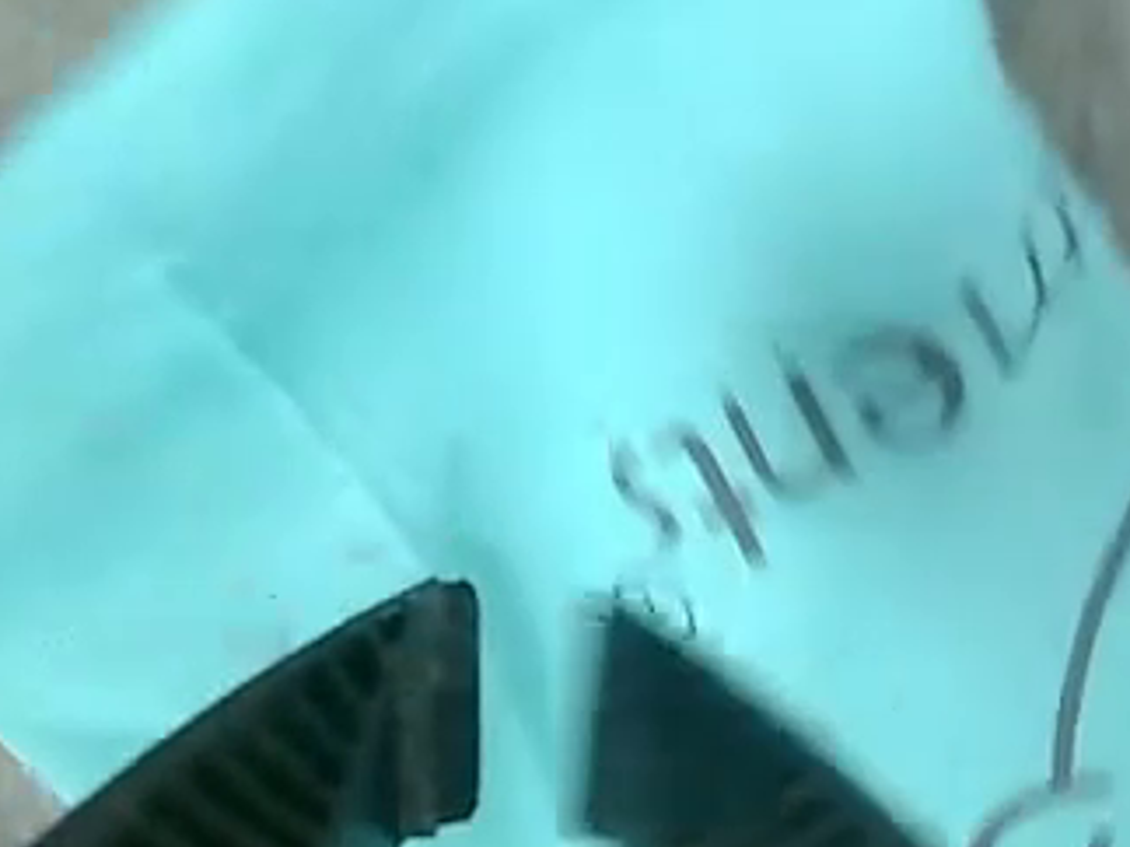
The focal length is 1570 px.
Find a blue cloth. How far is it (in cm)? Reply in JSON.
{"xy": [575, 218], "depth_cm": 18.4}
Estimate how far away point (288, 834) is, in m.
0.10
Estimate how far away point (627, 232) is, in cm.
18.6
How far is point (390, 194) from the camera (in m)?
0.18
